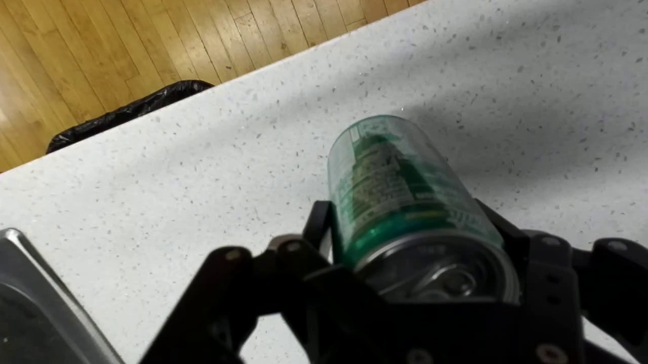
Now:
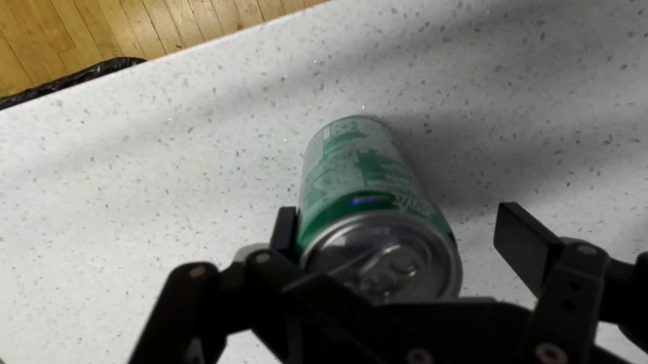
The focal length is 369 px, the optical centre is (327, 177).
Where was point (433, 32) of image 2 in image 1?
[459, 42]
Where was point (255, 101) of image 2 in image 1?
[311, 109]
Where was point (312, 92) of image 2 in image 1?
[358, 99]
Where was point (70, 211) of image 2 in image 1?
[163, 206]
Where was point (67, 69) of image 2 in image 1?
[132, 94]
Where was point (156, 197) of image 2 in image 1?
[230, 193]
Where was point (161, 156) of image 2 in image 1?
[235, 158]
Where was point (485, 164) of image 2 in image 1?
[514, 154]
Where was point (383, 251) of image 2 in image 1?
moved
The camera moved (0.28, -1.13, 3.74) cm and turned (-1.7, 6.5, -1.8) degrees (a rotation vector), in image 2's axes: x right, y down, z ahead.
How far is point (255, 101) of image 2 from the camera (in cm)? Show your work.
Same point in image 1: (311, 109)
Lens distortion: small
Without the rotation = (311, 109) rotated by (1.7, -6.5, 1.8) degrees = (271, 96)
Parallax in x = 271 - 255 = 16 px
Pixels from centre = 271 - 327 = -56 px
Depth = (focal length × move right - pixels from centre × move ahead) / parallax = (369 × 0.28 - (-56) × 3.74) / 16 = (103.32 - (-209.44)) / 16 = 312.76 / 16 = 19.5 cm
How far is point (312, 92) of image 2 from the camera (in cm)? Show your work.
Same point in image 1: (358, 99)
Lens distortion: small
Without the rotation = (358, 99) rotated by (1.7, -6.5, 1.8) degrees = (319, 88)
Parallax in x = 319 - 312 = 7 px, too small to triangulate
Depth ≈ 19.8 cm
